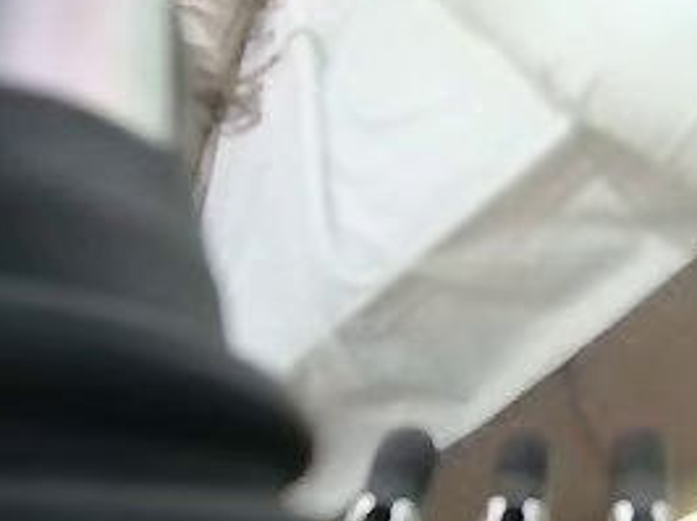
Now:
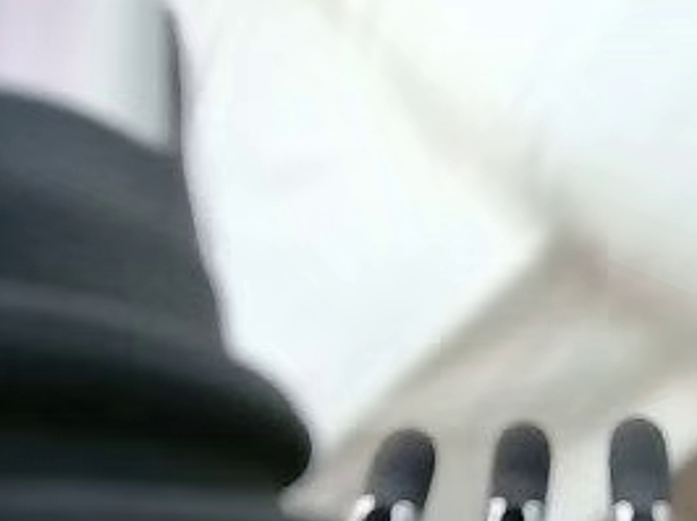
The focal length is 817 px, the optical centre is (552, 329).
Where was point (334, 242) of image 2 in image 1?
[421, 157]
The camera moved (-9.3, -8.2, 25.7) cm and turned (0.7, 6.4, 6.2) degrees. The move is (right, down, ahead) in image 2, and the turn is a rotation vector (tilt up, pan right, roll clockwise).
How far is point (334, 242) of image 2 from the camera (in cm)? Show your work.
In image 1: (421, 157)
Lens distortion: small
With the camera's turn undone = (421, 157) rotated by (-0.7, -6.4, -6.2) degrees = (308, 184)
Shift in y = 184 - 242 = -58 px
Pixels from centre = 184 - 329 = -145 px
Depth = (focal length * move down - pixels from centre * move ahead) / shift = (817 * (-8.2) - (-145) * 25.7) / (-58) = (-6699.4 - (-3726.5)) / (-58) = -2972.9 / (-58) = 51.3 cm
